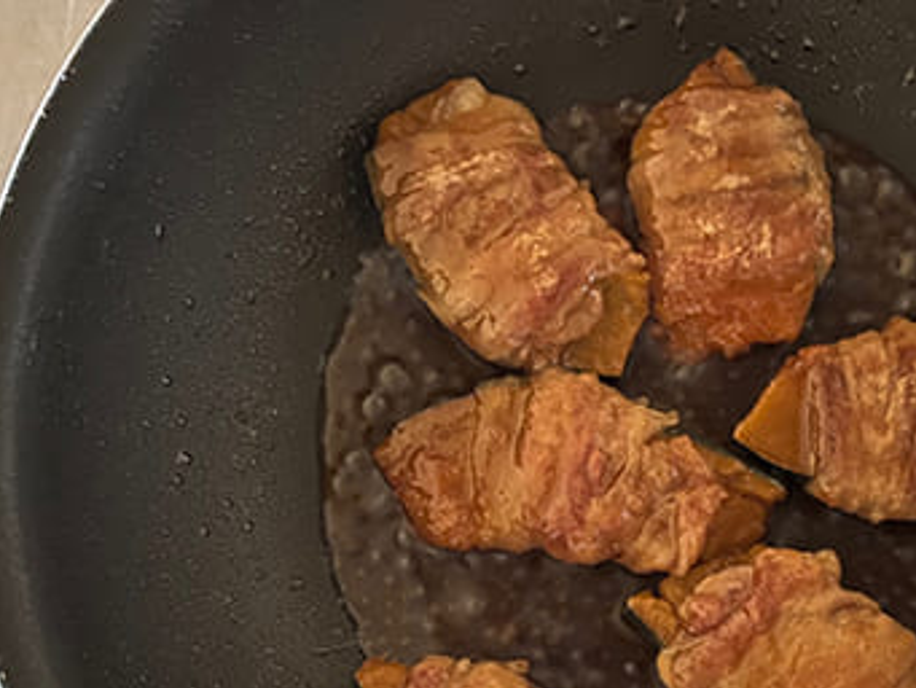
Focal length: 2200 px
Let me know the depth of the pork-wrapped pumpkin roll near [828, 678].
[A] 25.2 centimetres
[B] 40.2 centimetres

B

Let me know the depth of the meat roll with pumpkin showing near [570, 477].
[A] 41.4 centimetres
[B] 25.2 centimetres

A

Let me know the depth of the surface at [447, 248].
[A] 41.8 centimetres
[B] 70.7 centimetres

A

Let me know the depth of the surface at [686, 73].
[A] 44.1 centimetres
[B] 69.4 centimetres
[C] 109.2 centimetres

A

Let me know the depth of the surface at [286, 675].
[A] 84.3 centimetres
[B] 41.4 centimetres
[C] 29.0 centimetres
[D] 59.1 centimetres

B

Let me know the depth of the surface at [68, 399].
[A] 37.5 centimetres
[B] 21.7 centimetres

A

